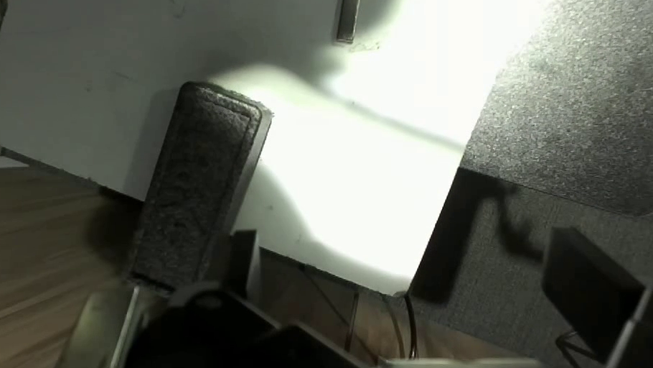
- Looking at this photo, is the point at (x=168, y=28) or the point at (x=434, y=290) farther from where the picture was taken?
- The point at (x=434, y=290)
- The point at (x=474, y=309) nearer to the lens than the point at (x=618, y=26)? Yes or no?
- No
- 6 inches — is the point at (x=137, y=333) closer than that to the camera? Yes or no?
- Yes
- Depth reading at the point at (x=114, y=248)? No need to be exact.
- 40 inches
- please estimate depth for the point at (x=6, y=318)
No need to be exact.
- 26 inches
